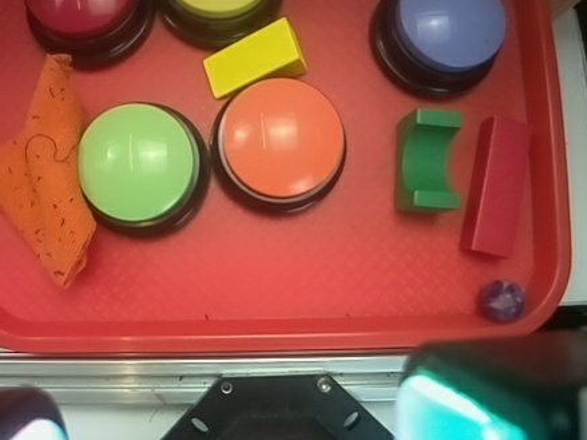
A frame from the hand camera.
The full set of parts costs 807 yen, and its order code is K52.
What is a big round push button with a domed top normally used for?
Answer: It is normally pressed by hand to trigger something, such as a sound, a light or a signal.
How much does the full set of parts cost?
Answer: The full set of parts costs 807 yen.
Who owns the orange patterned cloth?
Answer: I can't tell who owns the cloth from a photo.
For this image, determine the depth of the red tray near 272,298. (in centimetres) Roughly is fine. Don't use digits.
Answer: Twenty-nine centimetres.
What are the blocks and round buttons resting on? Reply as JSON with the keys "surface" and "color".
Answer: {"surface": "tray", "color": "red"}
